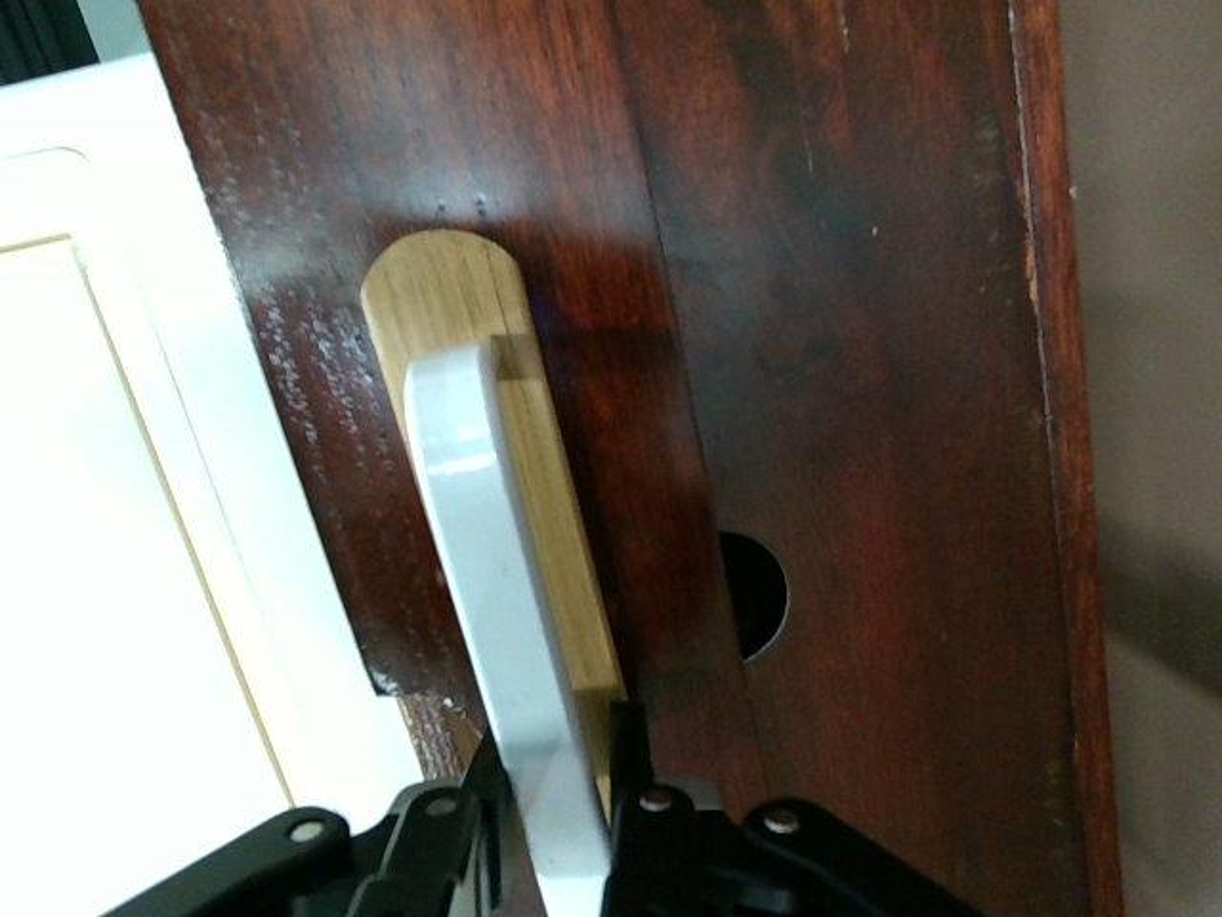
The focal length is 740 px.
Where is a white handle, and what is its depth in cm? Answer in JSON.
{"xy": [451, 405], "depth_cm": 11.3}
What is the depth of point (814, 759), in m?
0.224
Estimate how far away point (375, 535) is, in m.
0.147
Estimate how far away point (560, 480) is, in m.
0.134
